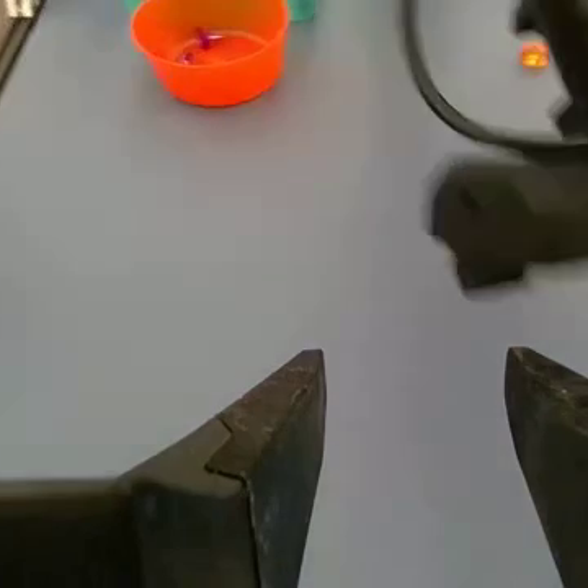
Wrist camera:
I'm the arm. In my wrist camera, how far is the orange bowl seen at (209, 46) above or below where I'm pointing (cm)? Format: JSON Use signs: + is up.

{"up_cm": 9.4}

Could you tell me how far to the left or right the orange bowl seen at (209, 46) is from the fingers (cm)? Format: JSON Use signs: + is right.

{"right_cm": -13.9}

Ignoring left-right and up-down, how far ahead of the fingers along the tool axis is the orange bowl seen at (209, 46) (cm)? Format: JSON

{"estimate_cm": 39.5}

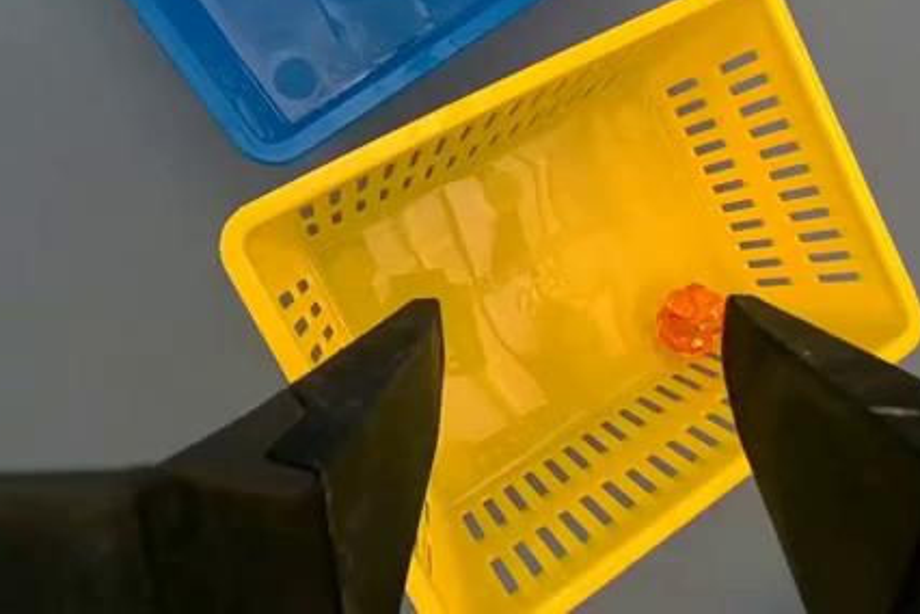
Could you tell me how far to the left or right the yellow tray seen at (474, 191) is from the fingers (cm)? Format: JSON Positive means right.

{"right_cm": -2.3}

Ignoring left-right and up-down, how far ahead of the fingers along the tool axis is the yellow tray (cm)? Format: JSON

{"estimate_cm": 10.9}

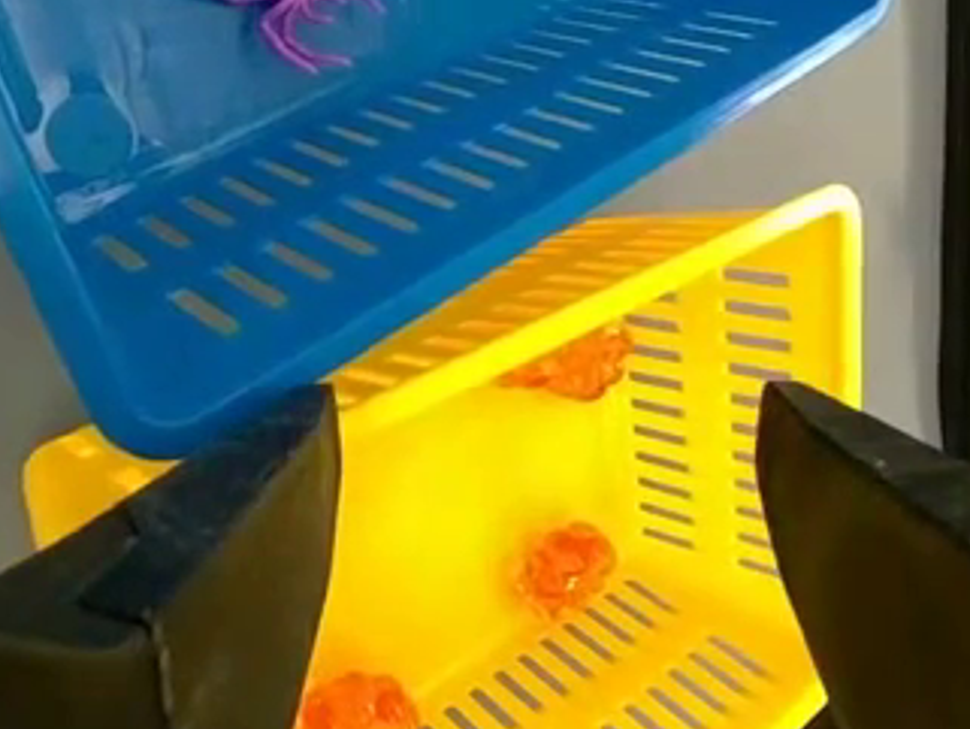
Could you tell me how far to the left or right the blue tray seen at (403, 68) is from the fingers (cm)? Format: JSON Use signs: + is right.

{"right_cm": -2.0}

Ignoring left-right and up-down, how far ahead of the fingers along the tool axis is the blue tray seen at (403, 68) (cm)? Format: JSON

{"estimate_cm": 8.1}

